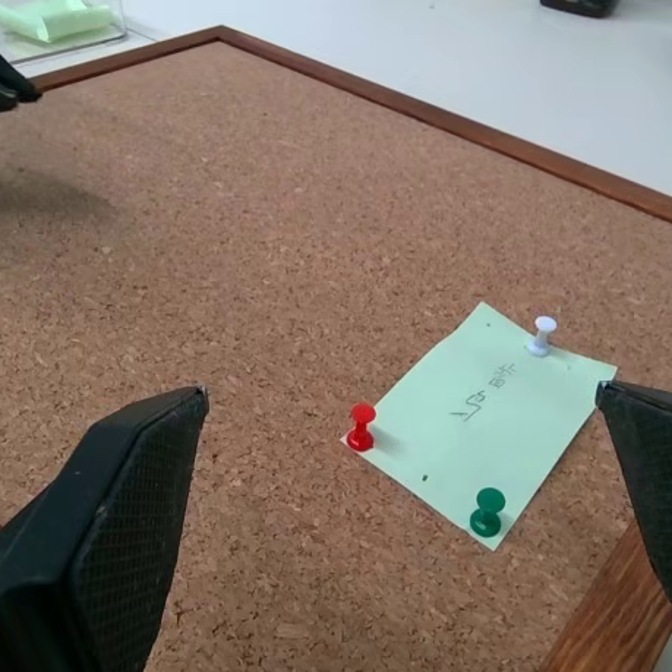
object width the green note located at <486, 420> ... 4.9 cm
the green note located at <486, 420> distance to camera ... 16.4 cm
